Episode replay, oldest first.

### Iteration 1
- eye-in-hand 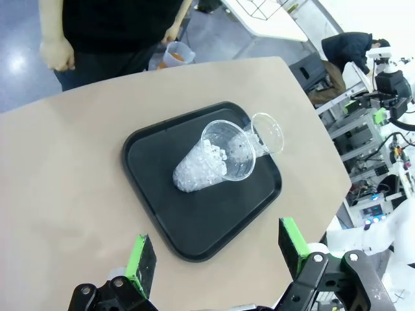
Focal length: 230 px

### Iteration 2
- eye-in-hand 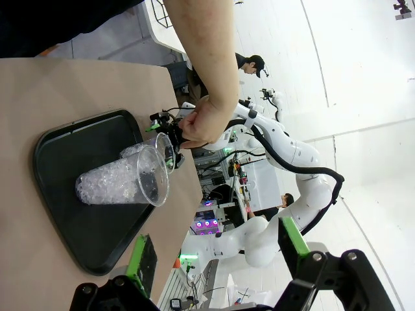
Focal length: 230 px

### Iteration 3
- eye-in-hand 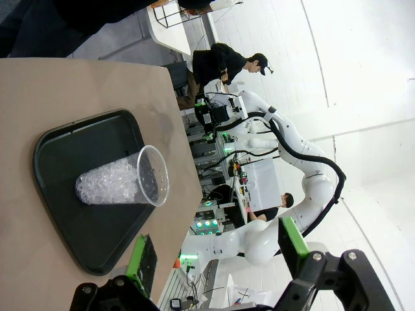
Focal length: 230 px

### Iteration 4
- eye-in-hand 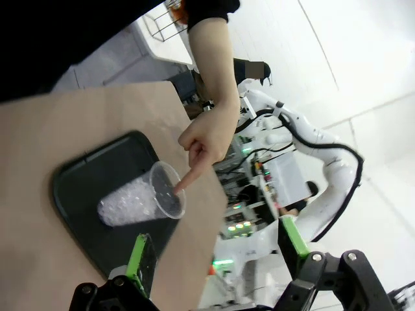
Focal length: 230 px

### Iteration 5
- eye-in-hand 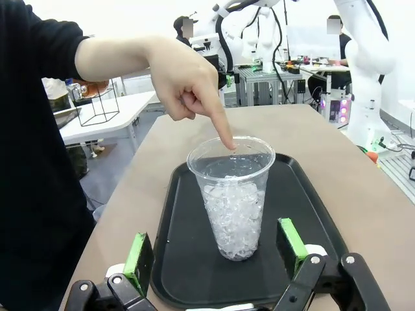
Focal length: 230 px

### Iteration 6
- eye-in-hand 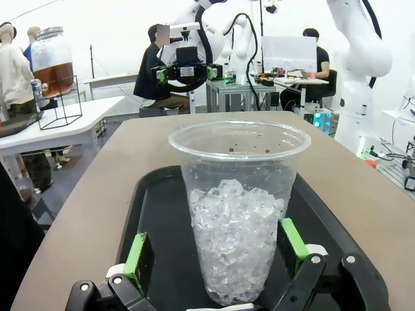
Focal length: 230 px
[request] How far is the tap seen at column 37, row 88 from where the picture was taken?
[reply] 604 mm
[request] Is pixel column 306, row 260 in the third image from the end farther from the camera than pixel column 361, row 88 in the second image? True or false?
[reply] False
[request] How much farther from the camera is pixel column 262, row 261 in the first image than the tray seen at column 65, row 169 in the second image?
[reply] 150 mm
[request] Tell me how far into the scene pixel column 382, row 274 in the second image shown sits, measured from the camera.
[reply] 2396 mm
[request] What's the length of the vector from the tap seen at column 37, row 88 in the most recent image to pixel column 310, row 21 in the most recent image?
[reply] 4267 mm
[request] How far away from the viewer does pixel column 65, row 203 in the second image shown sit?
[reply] 329 mm
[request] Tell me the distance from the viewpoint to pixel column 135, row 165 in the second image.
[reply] 308 mm
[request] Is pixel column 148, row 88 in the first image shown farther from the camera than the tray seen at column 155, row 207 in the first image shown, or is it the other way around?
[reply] Pixel column 148, row 88 in the first image shown
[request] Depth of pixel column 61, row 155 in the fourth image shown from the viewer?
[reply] 349 mm
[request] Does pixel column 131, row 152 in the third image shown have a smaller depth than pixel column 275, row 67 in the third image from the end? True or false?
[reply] True
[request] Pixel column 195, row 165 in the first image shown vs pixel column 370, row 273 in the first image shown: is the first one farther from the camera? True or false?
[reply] True
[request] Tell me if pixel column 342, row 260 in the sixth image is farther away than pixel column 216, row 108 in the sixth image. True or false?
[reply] False
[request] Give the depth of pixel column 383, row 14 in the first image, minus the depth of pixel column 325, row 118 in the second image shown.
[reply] -1630 mm
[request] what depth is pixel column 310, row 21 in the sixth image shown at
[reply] 3318 mm
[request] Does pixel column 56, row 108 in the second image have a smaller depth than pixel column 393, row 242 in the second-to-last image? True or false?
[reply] False
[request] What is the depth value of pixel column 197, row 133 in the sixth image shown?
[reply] 164 mm
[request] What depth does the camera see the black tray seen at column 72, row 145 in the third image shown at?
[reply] 362 mm
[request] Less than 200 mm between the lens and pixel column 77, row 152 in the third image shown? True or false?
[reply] False
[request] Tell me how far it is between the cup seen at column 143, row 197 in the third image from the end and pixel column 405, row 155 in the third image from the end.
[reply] 5444 mm
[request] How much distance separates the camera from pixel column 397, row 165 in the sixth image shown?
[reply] 659 mm
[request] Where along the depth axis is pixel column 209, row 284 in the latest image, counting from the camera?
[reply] 181 mm
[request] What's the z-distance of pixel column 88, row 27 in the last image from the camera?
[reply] 2906 mm
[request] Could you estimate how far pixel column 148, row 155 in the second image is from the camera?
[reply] 350 mm
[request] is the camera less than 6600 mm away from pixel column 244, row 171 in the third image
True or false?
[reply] True
